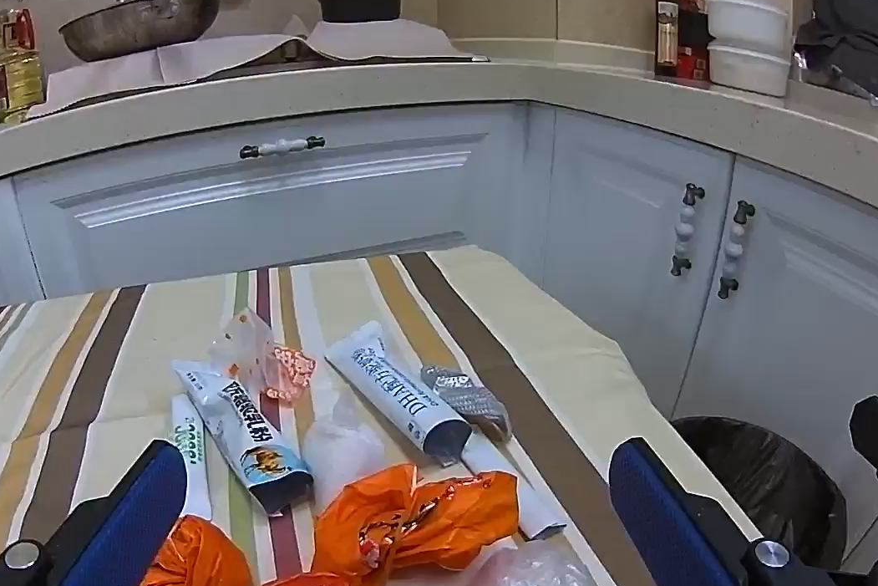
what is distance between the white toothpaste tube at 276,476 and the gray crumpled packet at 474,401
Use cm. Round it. 11 cm
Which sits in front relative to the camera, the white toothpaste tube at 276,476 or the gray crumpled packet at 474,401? the white toothpaste tube
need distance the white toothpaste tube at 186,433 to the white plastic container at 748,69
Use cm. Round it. 104 cm
